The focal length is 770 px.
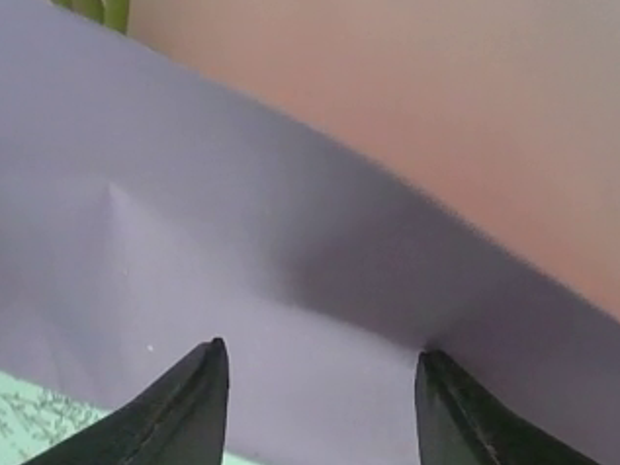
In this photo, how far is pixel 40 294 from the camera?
22.8 centimetres

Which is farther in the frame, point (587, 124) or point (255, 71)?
point (255, 71)

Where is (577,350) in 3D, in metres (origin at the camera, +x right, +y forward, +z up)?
(0.051, 0.145, -0.023)

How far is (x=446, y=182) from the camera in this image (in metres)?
0.149

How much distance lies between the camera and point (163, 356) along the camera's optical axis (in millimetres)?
208

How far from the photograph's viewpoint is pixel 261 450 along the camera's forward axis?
0.660ft

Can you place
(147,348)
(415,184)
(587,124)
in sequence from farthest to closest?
(147,348)
(415,184)
(587,124)

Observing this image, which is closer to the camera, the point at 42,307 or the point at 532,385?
the point at 532,385

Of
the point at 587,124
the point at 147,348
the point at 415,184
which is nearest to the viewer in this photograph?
the point at 587,124

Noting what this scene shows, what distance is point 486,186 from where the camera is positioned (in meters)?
0.145

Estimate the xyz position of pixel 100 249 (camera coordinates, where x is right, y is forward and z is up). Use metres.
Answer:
(-0.055, 0.205, -0.005)

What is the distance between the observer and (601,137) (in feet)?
0.430

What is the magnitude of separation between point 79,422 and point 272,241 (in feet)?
0.369

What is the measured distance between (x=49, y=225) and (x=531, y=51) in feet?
0.457

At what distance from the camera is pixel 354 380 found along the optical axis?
0.579ft

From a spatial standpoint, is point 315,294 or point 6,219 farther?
point 6,219

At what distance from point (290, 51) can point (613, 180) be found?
0.223ft

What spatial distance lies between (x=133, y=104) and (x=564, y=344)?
108 mm

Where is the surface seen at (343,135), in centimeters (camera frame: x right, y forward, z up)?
(0.7, 15.8, 2.0)

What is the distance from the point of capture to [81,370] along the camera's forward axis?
8.92 inches

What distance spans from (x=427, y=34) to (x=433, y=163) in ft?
0.079

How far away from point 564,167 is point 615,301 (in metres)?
0.027

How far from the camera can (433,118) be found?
0.479 ft
